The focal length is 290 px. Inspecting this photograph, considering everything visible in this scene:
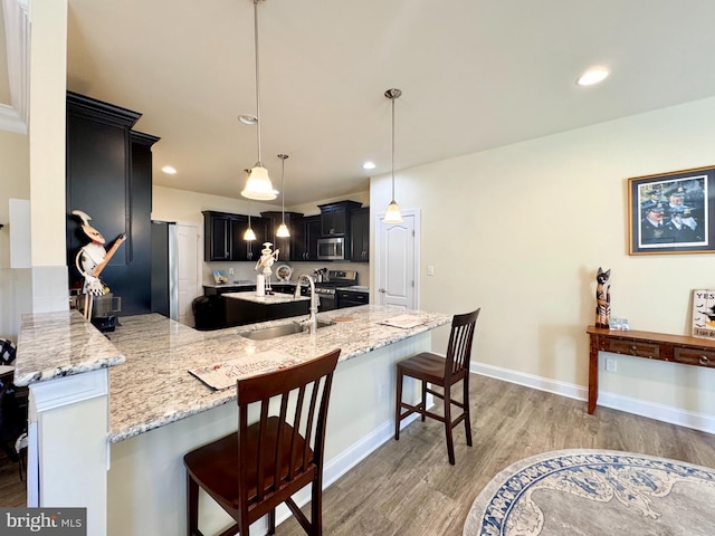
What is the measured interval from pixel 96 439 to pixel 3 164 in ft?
11.1

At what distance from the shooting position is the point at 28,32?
1.52m

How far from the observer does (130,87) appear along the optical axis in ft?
7.29

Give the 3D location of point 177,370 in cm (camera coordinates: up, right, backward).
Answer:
(-45, -79, -129)

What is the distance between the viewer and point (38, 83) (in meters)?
1.31

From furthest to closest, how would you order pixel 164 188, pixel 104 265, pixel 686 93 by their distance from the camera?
pixel 164 188
pixel 686 93
pixel 104 265

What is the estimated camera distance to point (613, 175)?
2764 mm

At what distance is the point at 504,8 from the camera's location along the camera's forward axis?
1.53 metres

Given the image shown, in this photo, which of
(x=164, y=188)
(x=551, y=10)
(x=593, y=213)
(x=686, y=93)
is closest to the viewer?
(x=551, y=10)

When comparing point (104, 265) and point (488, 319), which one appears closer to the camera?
point (104, 265)

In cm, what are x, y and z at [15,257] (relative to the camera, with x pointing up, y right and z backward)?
(8, -244, -211)

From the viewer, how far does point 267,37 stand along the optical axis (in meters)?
1.74

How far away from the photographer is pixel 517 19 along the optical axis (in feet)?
5.24

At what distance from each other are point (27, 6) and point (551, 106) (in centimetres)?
339

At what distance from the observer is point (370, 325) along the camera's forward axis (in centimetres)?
217

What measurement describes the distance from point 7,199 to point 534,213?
16.7 feet

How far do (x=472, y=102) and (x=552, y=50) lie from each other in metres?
0.65

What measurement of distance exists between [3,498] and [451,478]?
2677 mm

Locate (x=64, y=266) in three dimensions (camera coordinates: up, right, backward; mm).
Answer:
(8, -1389, -1396)

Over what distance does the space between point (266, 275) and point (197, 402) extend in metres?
3.41

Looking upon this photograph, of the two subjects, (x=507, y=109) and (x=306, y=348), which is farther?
(x=507, y=109)

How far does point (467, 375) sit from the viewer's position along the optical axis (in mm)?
2225

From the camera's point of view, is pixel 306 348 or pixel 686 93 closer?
pixel 306 348
